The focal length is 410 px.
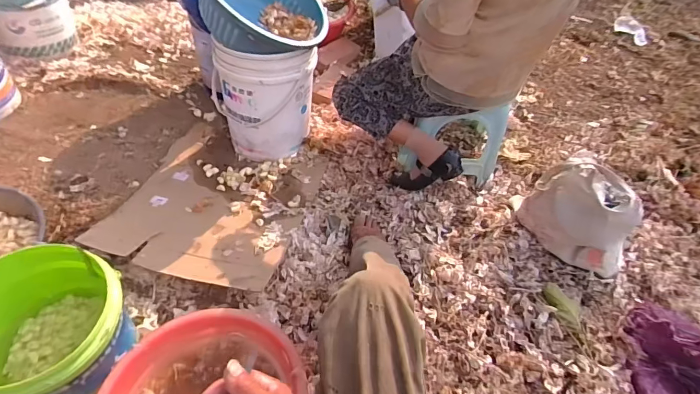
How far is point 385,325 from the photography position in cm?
52.6

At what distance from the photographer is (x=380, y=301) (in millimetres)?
542

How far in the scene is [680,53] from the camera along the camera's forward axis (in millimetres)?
2205

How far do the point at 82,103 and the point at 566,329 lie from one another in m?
1.722

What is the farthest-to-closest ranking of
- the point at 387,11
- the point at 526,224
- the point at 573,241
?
the point at 387,11, the point at 526,224, the point at 573,241

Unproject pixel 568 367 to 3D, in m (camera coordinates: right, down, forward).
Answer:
(0.441, 0.344, 0.825)

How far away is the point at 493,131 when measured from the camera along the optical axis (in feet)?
4.071

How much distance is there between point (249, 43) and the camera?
105.0cm

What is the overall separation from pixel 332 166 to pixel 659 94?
1.529 meters

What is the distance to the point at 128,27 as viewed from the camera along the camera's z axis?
1.890m

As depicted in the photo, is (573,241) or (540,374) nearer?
(540,374)

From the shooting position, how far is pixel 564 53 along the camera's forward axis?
6.719 ft

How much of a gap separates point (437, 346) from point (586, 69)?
175.2 centimetres

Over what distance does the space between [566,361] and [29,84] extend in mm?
1983

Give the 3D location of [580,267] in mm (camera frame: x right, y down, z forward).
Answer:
(581, 178, 1030)

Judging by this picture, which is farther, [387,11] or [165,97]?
[387,11]

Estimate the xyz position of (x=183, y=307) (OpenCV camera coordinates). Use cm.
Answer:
(-40.6, 27.0, 99.7)

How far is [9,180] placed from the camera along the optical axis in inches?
48.96

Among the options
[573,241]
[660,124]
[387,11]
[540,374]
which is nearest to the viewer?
[540,374]

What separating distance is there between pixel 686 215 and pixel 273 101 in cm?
113.0

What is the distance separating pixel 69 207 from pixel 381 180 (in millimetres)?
943

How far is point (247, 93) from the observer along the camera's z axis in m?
1.173

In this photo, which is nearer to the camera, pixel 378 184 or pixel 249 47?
pixel 249 47
